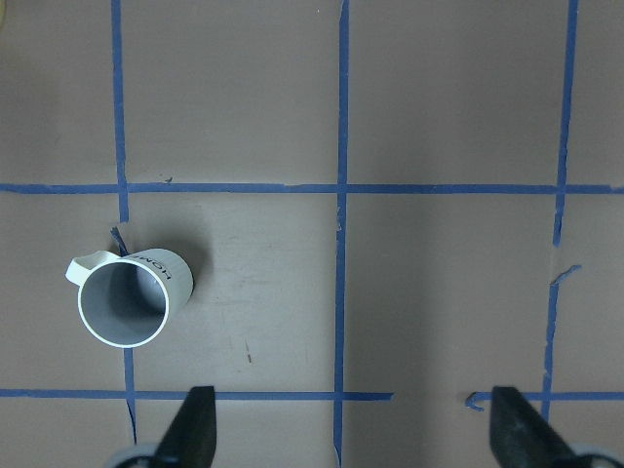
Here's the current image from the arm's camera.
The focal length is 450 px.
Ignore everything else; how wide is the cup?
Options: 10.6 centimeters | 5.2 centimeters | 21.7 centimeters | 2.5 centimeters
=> 10.6 centimeters
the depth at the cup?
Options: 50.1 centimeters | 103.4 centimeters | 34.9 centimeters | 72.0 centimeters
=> 50.1 centimeters
